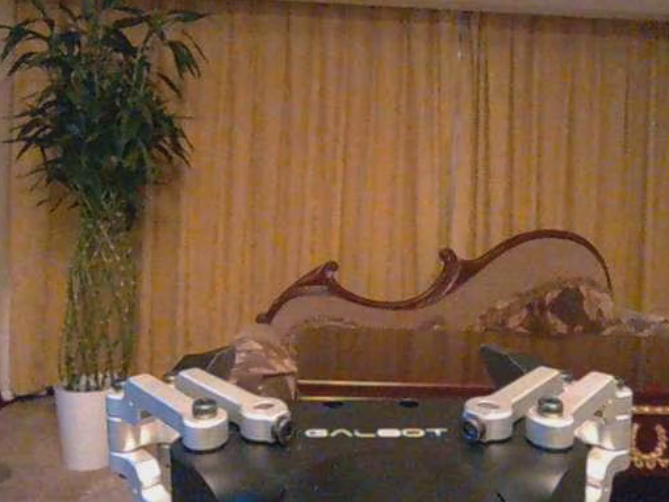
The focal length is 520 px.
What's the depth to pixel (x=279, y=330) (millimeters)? 2328 millimeters
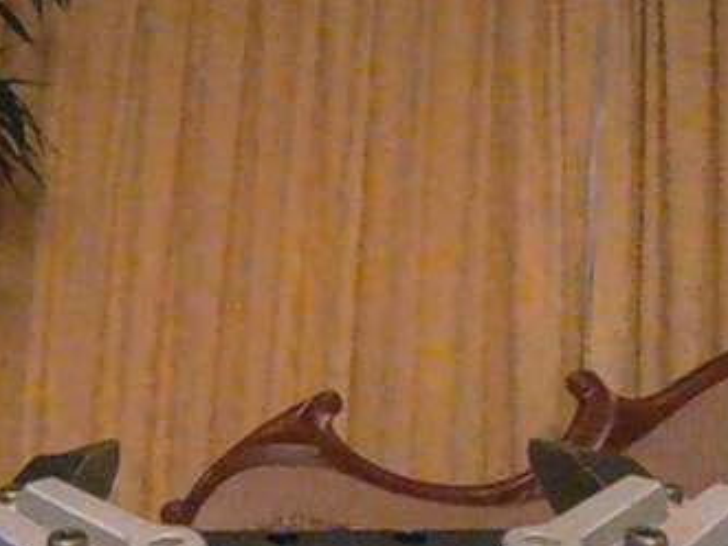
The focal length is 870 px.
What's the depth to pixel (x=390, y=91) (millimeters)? 2458 millimeters
